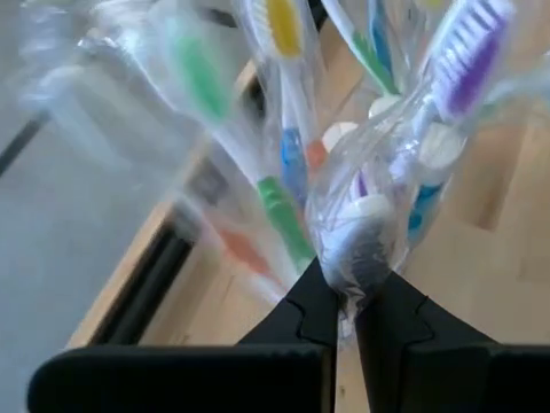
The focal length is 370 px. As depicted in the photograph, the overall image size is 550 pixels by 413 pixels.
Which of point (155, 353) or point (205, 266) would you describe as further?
point (205, 266)

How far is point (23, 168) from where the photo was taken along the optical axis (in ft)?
4.755

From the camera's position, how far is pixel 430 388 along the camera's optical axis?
5.0cm

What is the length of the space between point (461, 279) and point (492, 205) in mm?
56

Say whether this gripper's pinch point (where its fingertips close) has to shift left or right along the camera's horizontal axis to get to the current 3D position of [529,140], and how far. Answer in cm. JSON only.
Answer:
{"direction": "right", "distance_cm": 16.1}

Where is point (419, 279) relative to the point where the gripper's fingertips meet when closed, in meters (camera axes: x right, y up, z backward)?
(0.071, -0.026, -0.119)

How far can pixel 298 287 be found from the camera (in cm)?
8.1

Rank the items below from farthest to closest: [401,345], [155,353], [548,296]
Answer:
[548,296] > [401,345] > [155,353]

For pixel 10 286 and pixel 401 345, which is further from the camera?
pixel 10 286

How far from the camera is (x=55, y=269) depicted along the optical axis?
124.7 centimetres

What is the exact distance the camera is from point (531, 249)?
0.219 metres

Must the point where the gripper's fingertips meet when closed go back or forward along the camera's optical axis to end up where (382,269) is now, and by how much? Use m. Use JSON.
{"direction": "back", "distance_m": 0.026}

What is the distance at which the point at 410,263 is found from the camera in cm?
23.2

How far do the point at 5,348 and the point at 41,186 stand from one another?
1.765 feet

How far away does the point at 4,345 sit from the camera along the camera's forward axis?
3.894 ft

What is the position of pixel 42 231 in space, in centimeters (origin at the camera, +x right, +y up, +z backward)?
(-76.8, -8.3, -131.5)

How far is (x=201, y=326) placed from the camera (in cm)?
24.7

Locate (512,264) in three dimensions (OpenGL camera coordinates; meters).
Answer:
(0.150, -0.037, -0.218)

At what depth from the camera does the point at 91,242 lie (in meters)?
1.262

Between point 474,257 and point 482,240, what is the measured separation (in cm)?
1.3

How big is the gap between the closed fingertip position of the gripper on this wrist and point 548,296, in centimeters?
17.8

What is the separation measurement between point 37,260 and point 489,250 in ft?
4.570

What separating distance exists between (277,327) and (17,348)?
1.402 meters

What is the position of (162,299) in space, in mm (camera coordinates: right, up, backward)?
(-75, -63, -257)

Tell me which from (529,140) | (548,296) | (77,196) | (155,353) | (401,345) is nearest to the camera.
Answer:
(155,353)

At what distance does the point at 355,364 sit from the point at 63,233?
130.9cm

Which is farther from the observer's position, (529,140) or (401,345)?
(529,140)
